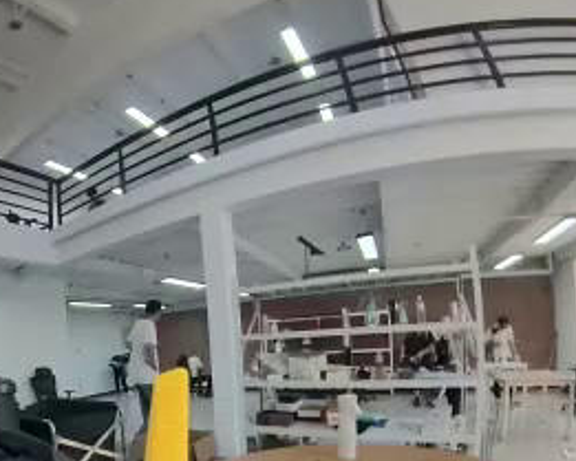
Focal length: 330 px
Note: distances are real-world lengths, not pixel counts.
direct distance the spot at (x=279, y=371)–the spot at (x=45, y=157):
6.79 m
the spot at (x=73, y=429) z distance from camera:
1.12 m
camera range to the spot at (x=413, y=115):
2.73 m
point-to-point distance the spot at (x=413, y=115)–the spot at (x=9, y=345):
5.41 m
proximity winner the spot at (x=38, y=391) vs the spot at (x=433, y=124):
the spot at (x=433, y=124)
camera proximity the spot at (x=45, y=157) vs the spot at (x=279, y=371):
the spot at (x=279, y=371)
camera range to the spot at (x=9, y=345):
3.46 m
